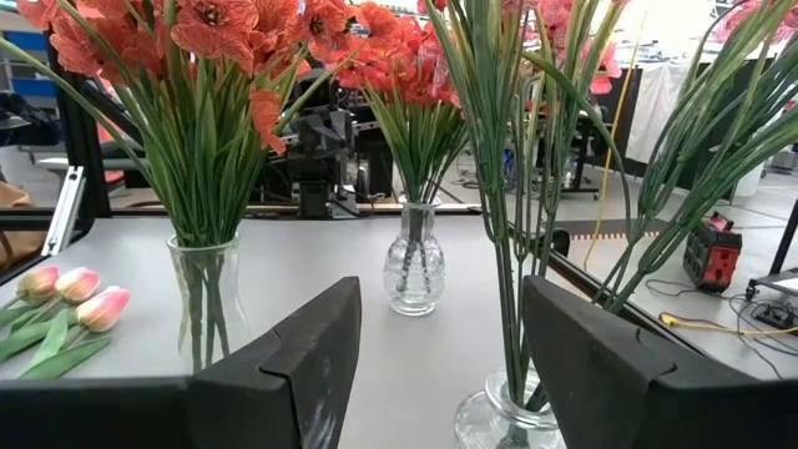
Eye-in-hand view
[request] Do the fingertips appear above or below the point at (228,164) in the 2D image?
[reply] below
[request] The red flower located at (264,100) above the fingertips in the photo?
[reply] yes
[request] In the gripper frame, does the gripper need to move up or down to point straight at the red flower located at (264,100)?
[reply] up
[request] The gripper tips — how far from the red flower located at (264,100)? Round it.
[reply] roughly 16 cm
